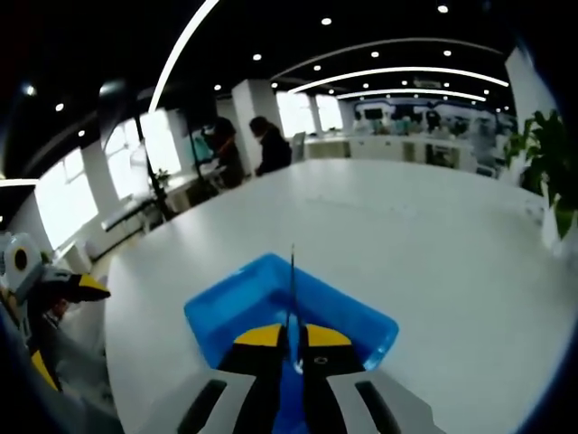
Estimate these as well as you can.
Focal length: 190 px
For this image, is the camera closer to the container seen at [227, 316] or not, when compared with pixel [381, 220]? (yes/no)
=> Yes
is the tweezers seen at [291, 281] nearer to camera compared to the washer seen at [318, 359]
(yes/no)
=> No
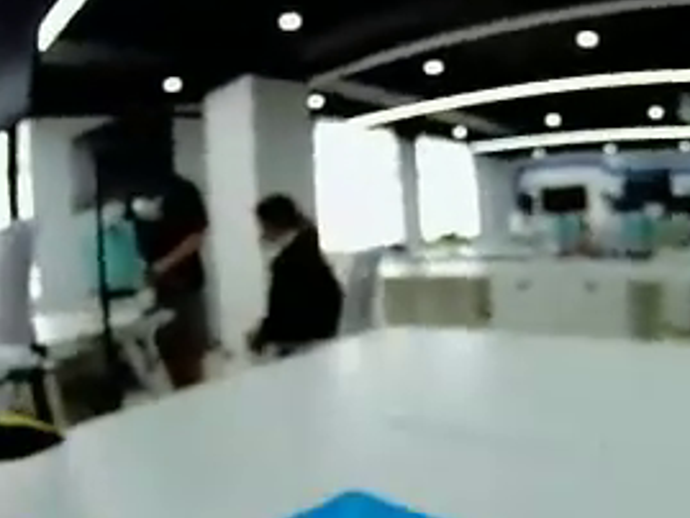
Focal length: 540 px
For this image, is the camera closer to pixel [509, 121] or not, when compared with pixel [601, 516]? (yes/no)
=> No
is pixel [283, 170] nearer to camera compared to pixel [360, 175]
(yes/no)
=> Yes
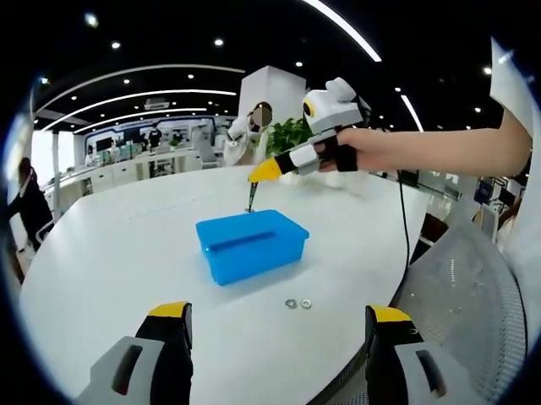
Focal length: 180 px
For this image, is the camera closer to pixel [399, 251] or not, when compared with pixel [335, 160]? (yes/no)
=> No
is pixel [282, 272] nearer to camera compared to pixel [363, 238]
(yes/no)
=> Yes
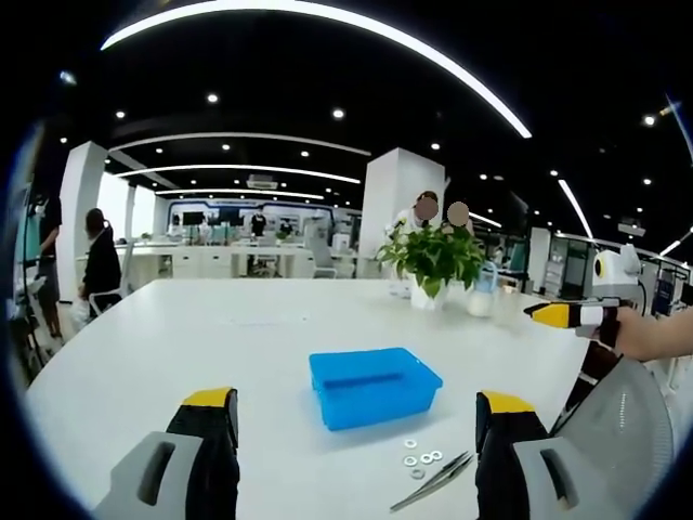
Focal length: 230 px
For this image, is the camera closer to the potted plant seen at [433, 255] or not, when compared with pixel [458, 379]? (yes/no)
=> No
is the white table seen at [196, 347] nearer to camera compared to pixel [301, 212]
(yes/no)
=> Yes
